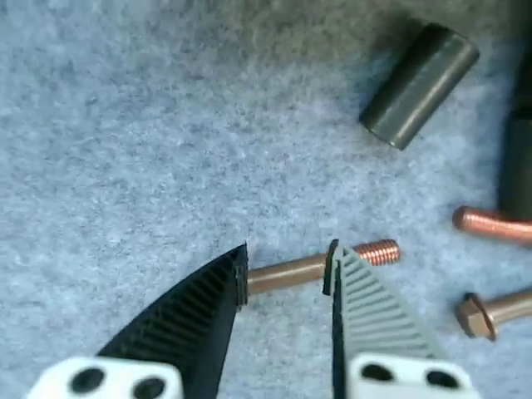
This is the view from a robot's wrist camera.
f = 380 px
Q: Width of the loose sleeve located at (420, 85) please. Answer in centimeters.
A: About 1.7cm.
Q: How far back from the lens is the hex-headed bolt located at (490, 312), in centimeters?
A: It's about 14.7cm away.
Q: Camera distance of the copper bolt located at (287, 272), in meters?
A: 0.145m, roughly.
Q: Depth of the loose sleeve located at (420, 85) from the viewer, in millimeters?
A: About 107mm from the camera.
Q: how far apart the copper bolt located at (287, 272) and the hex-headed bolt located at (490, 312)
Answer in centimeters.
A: Close to 8.1cm.
